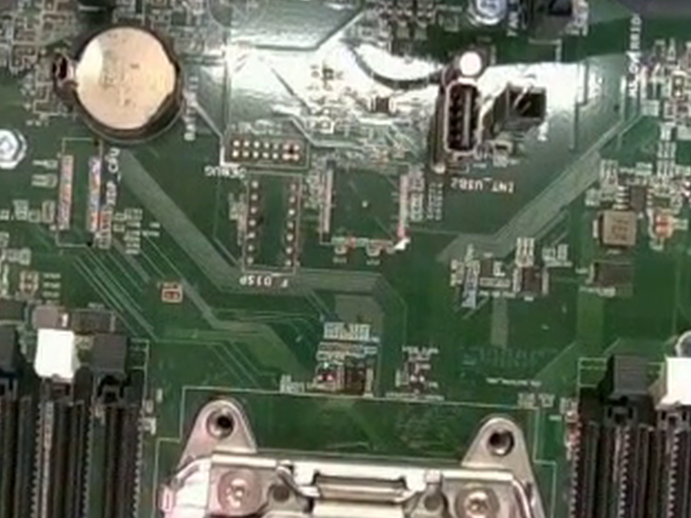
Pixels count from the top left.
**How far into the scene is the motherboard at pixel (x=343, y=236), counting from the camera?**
Roughly 17.9 cm

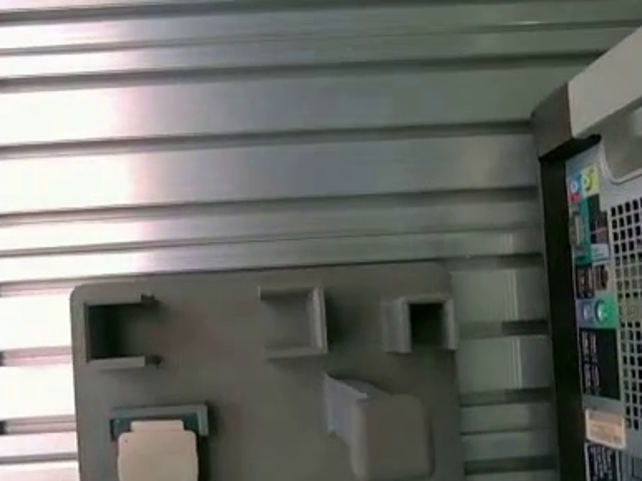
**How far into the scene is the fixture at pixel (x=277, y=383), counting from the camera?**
Roughly 36.9 cm

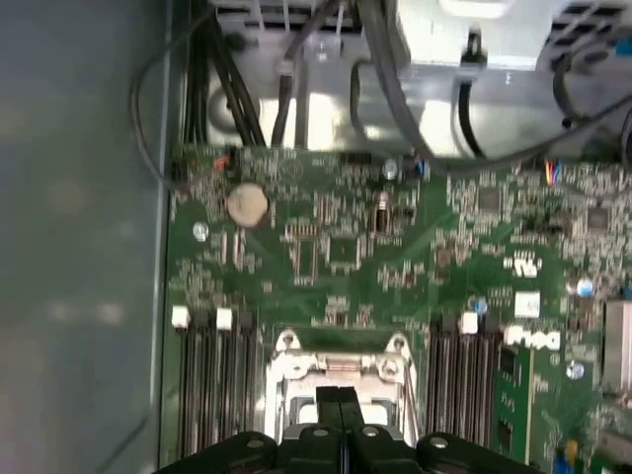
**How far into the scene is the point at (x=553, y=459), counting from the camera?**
Roughly 20.0 cm

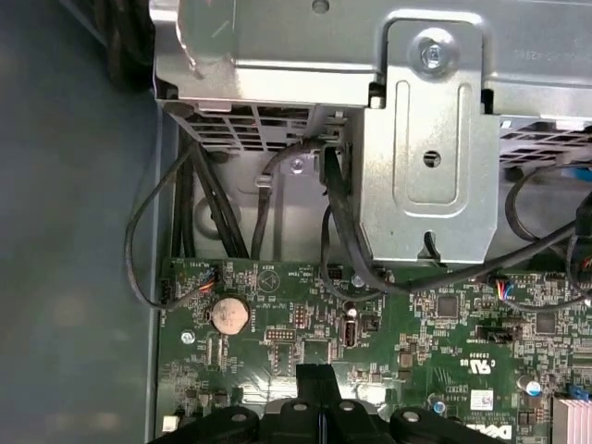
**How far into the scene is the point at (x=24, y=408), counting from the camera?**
Roughly 10.4 cm

